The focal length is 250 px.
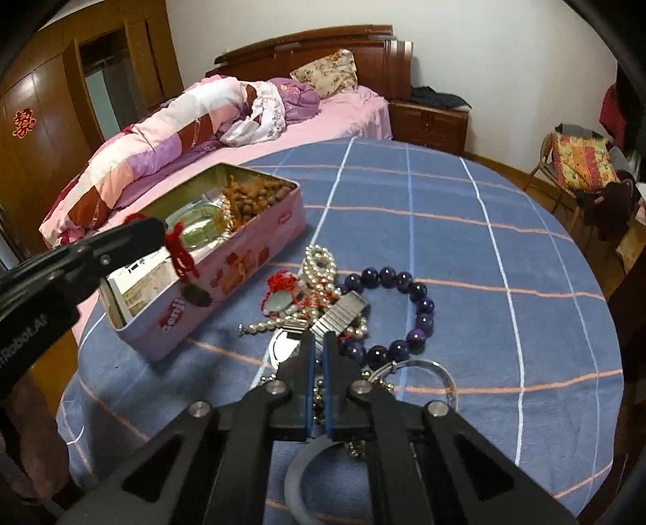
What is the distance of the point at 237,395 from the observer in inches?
5.58

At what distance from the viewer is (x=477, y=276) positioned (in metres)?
0.180

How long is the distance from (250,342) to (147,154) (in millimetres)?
917

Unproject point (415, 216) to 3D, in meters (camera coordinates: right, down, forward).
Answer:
(0.103, -0.062, 0.236)

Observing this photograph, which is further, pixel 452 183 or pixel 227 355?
pixel 452 183

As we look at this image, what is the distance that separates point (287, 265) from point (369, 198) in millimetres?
125

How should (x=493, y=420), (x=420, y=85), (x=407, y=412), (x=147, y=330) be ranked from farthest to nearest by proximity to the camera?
(x=420, y=85) → (x=147, y=330) → (x=493, y=420) → (x=407, y=412)

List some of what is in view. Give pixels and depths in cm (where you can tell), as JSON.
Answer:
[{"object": "purple bead bracelet", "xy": [404, 311]}, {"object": "thin bangle", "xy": [434, 367]}, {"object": "pale bangle", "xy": [299, 477]}, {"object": "red-cord pendant", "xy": [182, 259]}, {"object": "open pink tin", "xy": [259, 242], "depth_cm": 19.7}, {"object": "metal watch band", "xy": [343, 313]}]

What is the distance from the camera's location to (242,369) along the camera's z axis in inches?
6.08

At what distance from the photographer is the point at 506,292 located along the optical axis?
0.538 feet

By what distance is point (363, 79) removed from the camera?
1.290m

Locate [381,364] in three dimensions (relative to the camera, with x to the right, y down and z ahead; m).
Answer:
(0.042, 0.055, 0.144)

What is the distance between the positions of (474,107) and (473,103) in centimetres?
3.7

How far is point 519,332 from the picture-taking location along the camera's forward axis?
138 mm

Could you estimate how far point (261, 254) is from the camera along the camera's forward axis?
8.11 inches

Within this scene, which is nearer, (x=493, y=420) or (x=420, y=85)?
(x=493, y=420)

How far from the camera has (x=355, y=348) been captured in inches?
5.74

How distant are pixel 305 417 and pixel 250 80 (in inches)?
95.49
